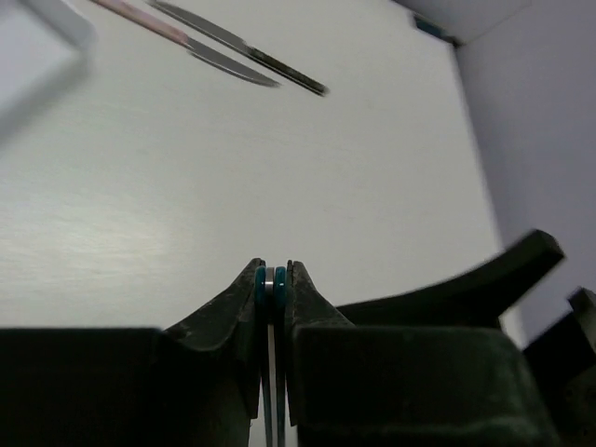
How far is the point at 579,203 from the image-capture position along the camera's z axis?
609 mm

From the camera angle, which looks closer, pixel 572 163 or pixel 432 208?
pixel 432 208

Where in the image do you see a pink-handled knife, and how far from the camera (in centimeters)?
(201, 48), 40.5 centimeters

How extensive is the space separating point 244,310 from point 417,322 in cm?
14.0

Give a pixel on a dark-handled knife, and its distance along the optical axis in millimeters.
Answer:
[271, 66], 454 millimeters

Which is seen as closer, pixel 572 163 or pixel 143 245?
pixel 143 245

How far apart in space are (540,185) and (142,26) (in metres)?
0.682

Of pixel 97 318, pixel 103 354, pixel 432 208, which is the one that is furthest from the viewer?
pixel 432 208

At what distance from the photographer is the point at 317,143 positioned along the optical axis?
468 mm

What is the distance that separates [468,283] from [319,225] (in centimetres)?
25.8

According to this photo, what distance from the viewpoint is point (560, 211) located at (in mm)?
632

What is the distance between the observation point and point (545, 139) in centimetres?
65.2

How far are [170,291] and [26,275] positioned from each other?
110mm

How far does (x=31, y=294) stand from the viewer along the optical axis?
0.274 metres

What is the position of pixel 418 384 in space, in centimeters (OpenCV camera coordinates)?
(1.1, 1.3, 3.1)

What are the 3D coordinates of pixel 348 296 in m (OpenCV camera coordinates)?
(0.069, 0.083, 0.438)

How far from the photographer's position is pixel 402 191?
1.770ft

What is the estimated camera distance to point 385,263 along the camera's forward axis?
0.484m

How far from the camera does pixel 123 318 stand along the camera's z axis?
11.95 inches
